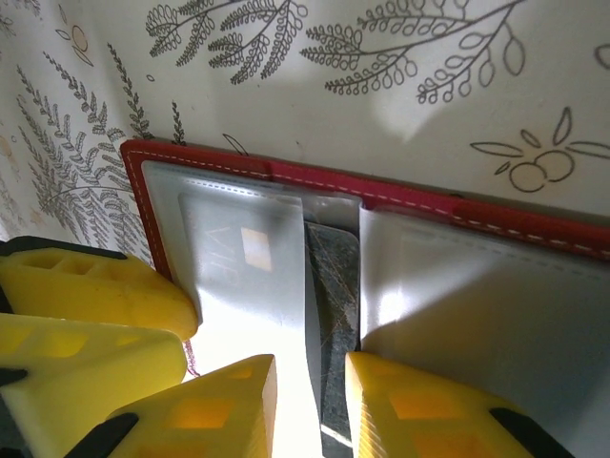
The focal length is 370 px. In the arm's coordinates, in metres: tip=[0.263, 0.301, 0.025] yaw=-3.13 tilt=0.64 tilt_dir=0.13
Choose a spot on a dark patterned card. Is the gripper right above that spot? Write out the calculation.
Dark patterned card: at (334, 276)
Going straight down, the gripper lands at: (329, 351)
Offset right in the image ≈ 0.000 m
Offset up in the image ≈ 0.024 m
Image right, in the arm's axes = (cos(yaw), sin(yaw)) = (cos(-3.13), sin(-3.13)) = (-1.000, -0.012)
Image up, in the arm's axes = (-sin(yaw), cos(yaw)) = (0.012, -1.000)
Move = offset right × image right + offset up × image up = 0.000 × (-1.000, -0.012) + 0.024 × (0.012, -1.000) = (0.000, -0.024) m
Target = tip + move = (0.263, 0.301) + (0.000, -0.024) = (0.263, 0.277) m
Distance to move = √(0.000² + (-0.024)²) = 0.024 m
Lined up (within 0.02 m)? 0.024 ≥ 0.02, so no
